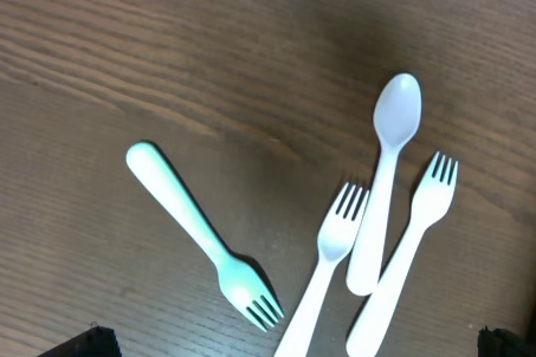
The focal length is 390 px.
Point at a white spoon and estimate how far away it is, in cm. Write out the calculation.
Position in the image: (399, 104)
Edge pixels: (352, 292), (407, 73)
Span in pixels = sqrt((407 - 352)^2 + (292 - 73)^2) = 226 px
Actual span: about 15.9 cm
Depth = focal length * actual span / span in pixels = 390 * 15.9 / 226 = 27.4 cm
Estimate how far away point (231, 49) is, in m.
0.28
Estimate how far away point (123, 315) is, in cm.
26.3
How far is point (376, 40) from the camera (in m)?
0.29
